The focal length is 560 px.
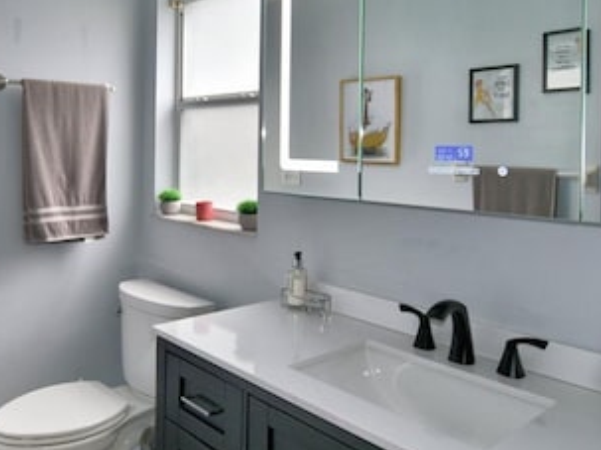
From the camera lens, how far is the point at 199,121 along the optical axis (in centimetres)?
251

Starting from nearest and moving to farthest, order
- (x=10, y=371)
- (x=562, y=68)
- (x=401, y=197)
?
(x=562, y=68) → (x=401, y=197) → (x=10, y=371)

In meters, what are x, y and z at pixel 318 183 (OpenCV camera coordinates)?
(0.04, -0.13, 1.78)

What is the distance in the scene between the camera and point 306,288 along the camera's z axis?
190 centimetres

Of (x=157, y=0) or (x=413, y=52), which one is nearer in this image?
(x=413, y=52)

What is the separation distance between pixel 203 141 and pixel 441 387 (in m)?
1.47

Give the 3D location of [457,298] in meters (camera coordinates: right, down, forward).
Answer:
(0.39, 0.18, 1.61)

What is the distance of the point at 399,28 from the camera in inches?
60.7

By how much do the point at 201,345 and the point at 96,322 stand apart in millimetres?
1239

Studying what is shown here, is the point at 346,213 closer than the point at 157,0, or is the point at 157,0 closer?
the point at 346,213

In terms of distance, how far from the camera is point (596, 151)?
4.22 ft

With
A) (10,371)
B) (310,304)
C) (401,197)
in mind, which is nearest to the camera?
(401,197)

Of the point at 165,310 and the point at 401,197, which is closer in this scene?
the point at 401,197

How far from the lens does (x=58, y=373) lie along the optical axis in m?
2.44

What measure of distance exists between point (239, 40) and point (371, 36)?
0.87m

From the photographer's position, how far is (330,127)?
173 cm

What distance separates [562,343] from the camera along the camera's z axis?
4.76 ft

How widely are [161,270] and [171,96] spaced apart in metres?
0.82

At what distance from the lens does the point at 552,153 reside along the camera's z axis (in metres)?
1.34

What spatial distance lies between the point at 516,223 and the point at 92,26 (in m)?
1.89

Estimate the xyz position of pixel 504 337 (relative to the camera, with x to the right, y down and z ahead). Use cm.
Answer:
(47, 26, 153)

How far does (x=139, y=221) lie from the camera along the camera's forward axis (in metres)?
2.65

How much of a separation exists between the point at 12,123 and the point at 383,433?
1853mm
